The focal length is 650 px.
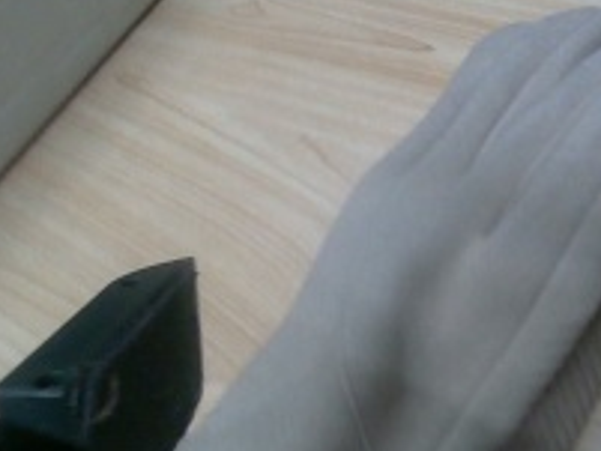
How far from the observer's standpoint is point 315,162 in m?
0.25

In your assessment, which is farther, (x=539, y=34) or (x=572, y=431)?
(x=539, y=34)

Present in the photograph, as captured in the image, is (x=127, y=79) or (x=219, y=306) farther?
(x=127, y=79)

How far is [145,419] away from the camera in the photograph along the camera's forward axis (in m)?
0.08

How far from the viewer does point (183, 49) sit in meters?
0.32

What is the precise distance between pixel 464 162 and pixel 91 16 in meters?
0.22

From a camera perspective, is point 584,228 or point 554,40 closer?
point 584,228

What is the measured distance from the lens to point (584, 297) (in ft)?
0.49

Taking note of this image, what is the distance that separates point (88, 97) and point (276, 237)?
14.3cm

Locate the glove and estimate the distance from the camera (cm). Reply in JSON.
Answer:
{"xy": [461, 318], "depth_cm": 15.8}

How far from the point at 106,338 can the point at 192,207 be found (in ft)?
0.60

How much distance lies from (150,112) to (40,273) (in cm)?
8.5

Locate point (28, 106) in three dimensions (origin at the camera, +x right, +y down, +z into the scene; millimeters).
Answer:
(-120, -53, 311)

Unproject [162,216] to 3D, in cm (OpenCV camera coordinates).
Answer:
(-5.2, -0.3, 26.2)

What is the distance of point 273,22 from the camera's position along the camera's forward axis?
12.09 inches

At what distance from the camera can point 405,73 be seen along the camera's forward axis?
0.847 ft

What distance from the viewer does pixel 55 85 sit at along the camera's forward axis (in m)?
0.32

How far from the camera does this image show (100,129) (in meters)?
0.31
